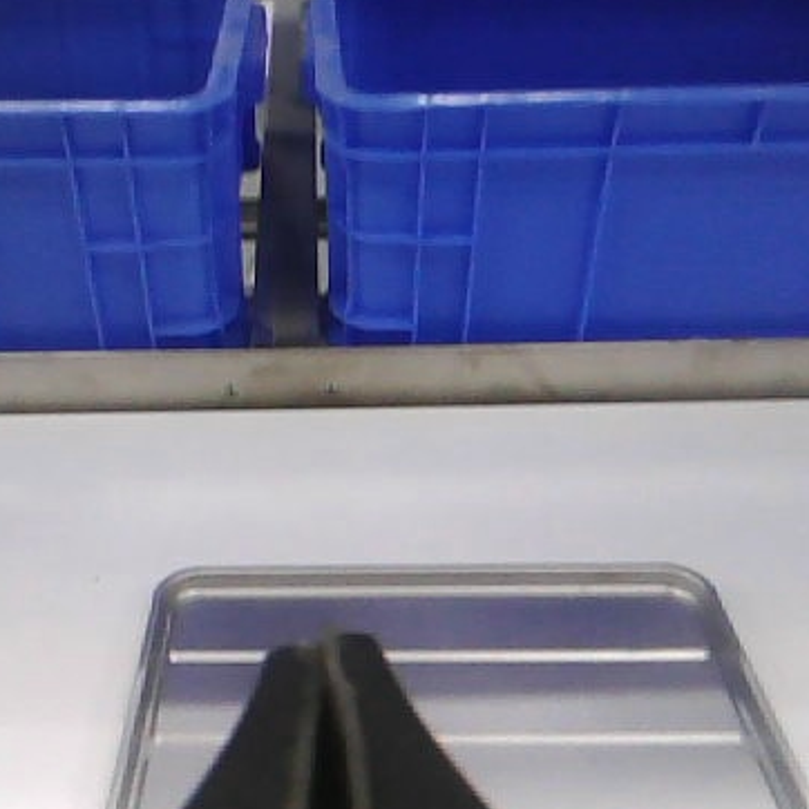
(1) Estimate the straight-line distance from the gripper tips to the silver-grey metal tray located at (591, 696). No need to be exact.
Solution: Around 0.33 m, I'd say.
